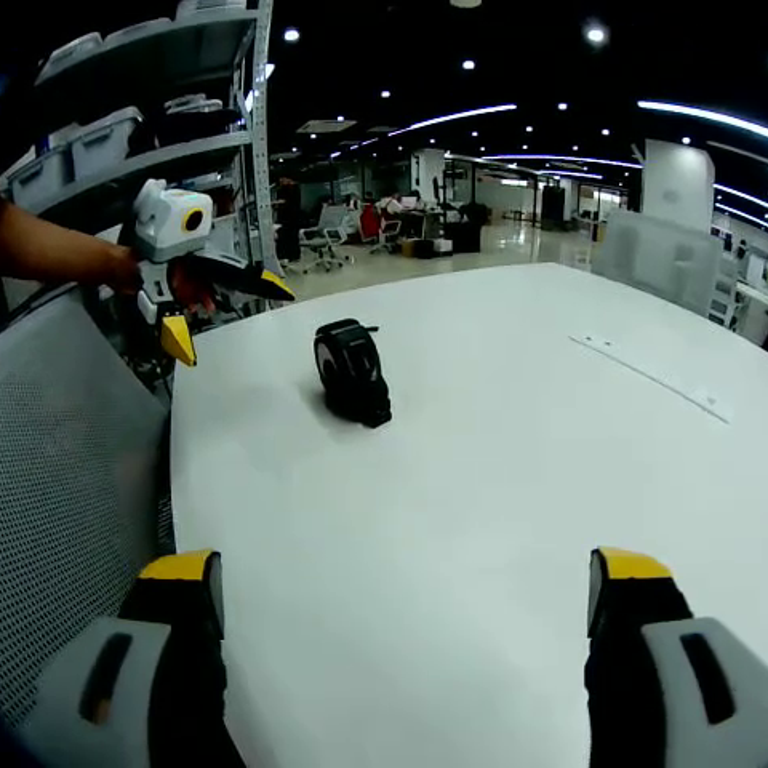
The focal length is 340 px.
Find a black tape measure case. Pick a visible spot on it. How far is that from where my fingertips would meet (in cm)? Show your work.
Where the fingertips would meet: pixel (418, 550), depth ≈ 12.5 cm
Black tape measure case: pixel (343, 344), depth ≈ 30.7 cm
Ahead = object depth - fingertip depth = 30.7 - 12.5 = 18.2 cm
Right of the fingertips ≈ -6.4 cm
Down from the fingertips ≈ -10.9 cm
Straight-line distance = √(ahead² + right² + down²) = √(18.2² + (-6.4)² + (-10.9)²) = 22.2 cm
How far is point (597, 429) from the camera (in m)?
0.311
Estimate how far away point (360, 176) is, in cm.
533.1
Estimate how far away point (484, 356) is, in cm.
44.8
